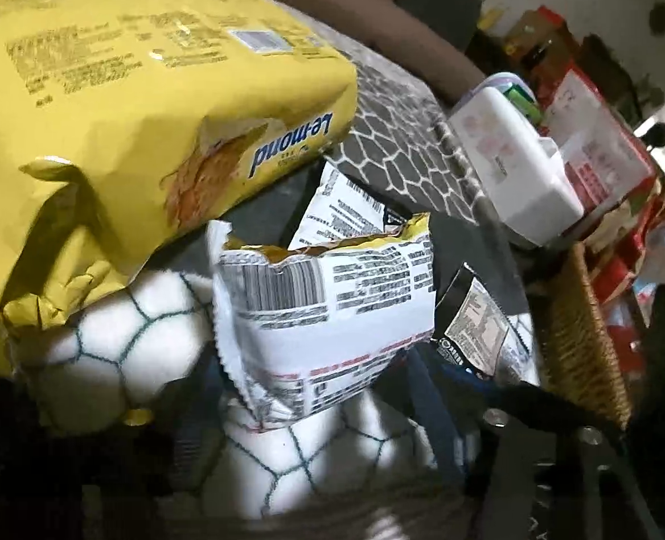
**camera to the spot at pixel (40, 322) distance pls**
Approx. 0.073 m

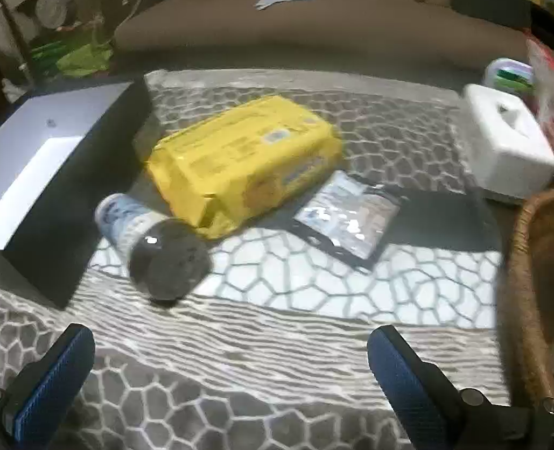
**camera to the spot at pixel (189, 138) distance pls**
Approx. 0.385 m

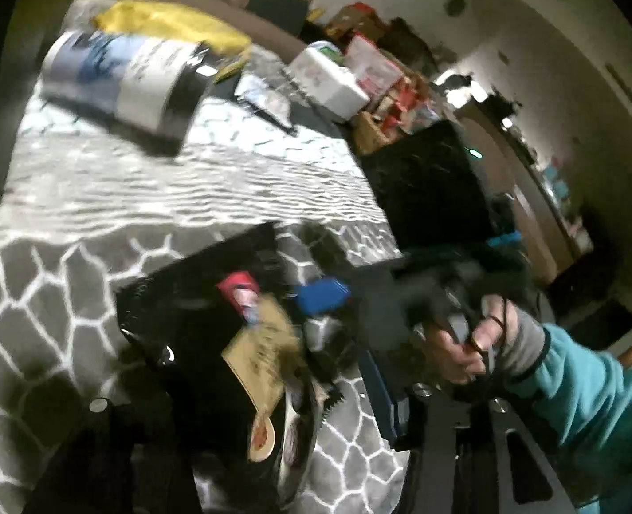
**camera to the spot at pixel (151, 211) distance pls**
Approx. 0.141 m

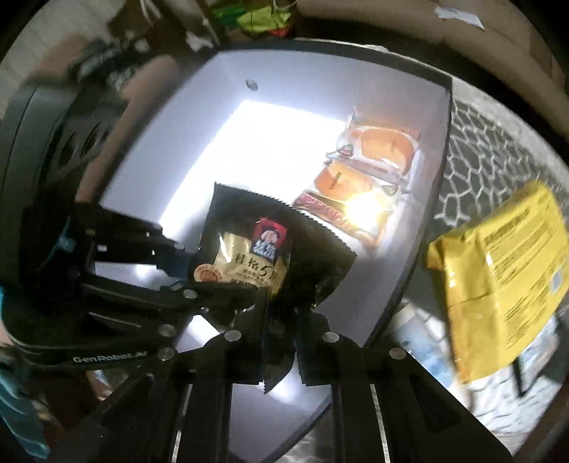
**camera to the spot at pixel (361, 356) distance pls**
Approx. 0.063 m

